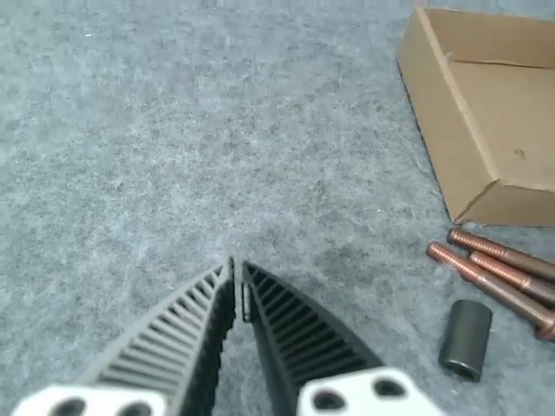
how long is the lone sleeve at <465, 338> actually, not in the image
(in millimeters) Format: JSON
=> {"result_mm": 34}
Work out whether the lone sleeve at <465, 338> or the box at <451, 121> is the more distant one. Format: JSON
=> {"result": "box"}
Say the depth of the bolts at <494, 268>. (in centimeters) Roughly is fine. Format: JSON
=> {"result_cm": 20}
